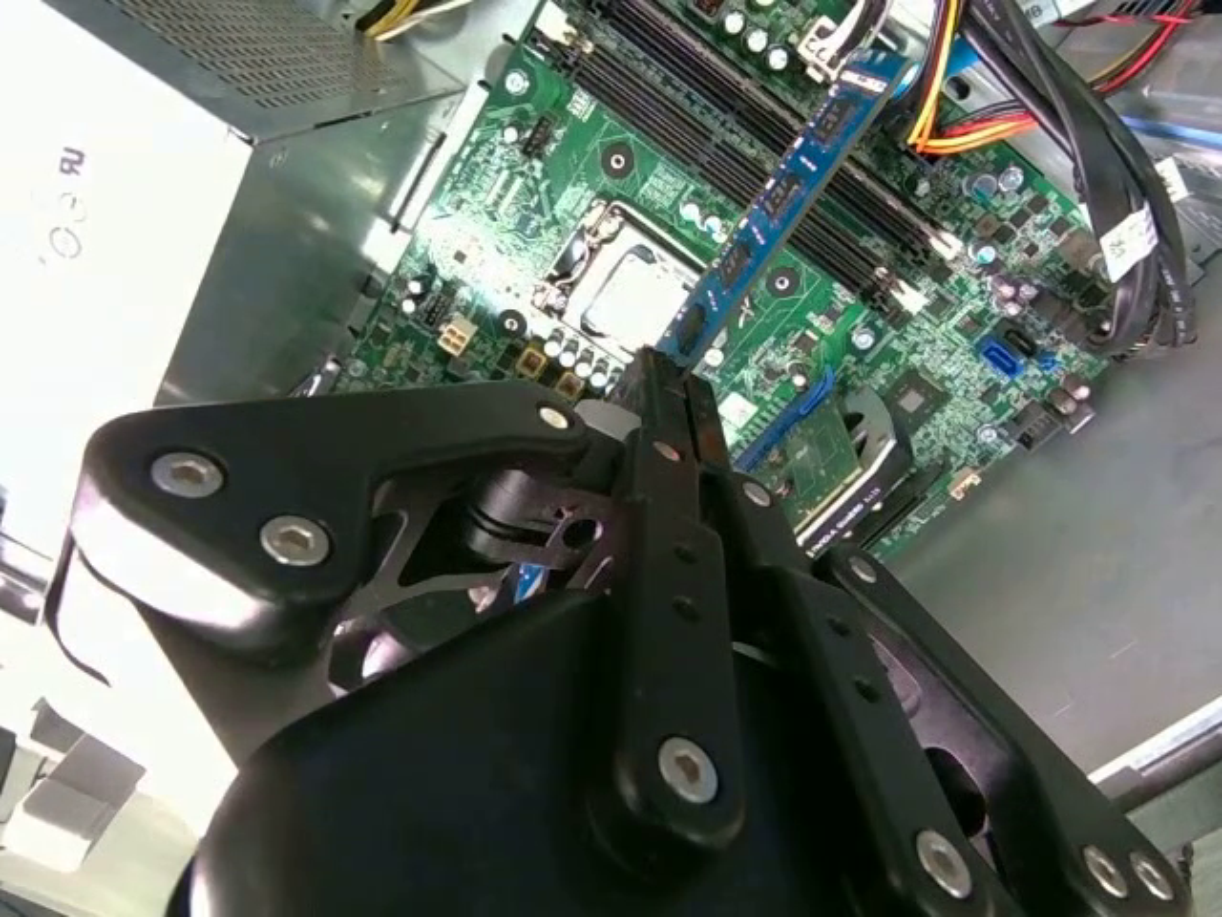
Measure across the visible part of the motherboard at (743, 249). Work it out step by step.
True span ≈ 25.5 cm
Edges: (458, 151), (1101, 372)
Span in the image = √((1101 - 458)² + (372 - 151)²) = 680 px
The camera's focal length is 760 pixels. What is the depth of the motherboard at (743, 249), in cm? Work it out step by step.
Distance from the camera = focal length × true span / span in the image = 760 × 25.5 / 680 = 28.5 cm
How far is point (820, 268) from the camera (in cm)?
27.7
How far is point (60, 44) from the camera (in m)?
0.135
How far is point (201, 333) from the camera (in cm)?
17.3
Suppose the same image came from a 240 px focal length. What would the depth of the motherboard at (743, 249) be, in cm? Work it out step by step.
Distance from the camera = focal length × true span / span in the image = 240 × 25.5 / 680 = 9.0 cm
